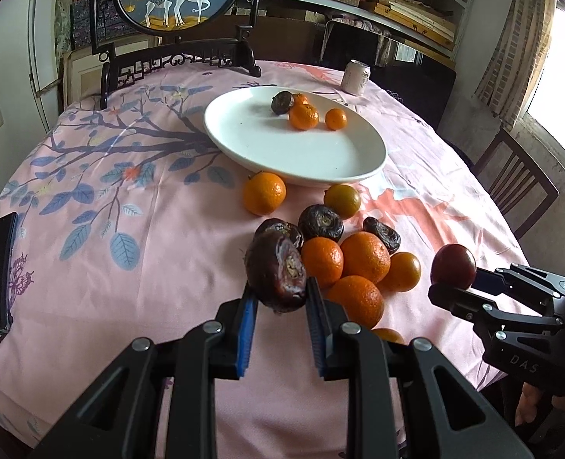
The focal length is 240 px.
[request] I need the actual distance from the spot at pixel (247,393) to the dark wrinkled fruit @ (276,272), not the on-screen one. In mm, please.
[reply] Roughly 97 mm in a straight line.
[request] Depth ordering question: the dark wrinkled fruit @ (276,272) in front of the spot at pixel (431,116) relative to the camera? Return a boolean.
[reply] True
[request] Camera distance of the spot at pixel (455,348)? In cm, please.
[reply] The depth is 15.8 cm.
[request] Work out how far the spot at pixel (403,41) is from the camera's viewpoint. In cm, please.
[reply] 95.0 cm.
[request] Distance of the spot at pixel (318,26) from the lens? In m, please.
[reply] The spot at pixel (318,26) sits about 0.892 m away.
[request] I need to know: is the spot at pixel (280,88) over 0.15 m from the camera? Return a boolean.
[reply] True
